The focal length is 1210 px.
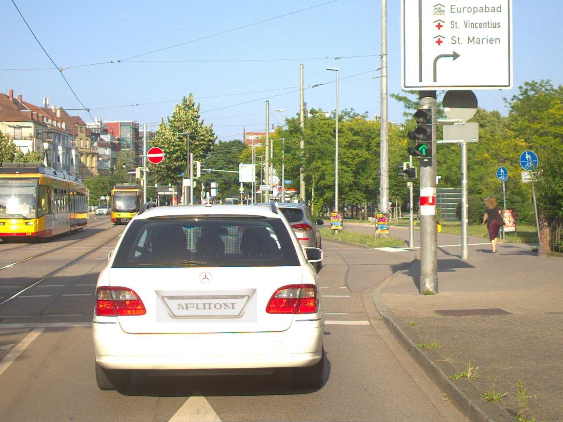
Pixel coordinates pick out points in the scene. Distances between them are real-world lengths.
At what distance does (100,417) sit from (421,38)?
486 inches

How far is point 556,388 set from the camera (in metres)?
8.94

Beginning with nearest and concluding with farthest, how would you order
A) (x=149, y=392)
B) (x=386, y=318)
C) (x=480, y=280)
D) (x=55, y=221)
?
(x=149, y=392) → (x=386, y=318) → (x=480, y=280) → (x=55, y=221)

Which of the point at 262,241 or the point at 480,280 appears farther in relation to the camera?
the point at 480,280

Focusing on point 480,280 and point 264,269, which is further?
point 480,280

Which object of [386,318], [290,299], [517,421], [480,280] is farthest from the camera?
[480,280]

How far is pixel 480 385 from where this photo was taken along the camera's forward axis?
9.27 m

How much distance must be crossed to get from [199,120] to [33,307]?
39.7 metres

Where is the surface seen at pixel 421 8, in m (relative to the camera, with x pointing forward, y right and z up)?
(19.68, 2.29, 3.28)

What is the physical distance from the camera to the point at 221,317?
8.39 meters

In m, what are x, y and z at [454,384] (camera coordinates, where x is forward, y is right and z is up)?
(9.41, 1.35, -1.35)

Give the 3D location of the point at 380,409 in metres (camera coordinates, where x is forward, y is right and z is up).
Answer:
(8.92, 0.73, -1.46)

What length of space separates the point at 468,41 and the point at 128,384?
12.1 meters

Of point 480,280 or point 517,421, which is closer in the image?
point 517,421

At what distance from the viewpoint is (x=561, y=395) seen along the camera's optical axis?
867cm

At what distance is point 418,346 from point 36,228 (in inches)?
1595

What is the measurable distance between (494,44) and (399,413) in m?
12.0

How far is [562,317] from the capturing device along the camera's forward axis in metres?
14.7

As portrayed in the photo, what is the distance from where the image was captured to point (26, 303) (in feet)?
60.2

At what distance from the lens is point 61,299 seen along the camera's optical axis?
62.7ft

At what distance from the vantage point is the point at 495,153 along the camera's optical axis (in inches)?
2740

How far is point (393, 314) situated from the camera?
638 inches

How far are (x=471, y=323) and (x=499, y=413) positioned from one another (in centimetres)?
595
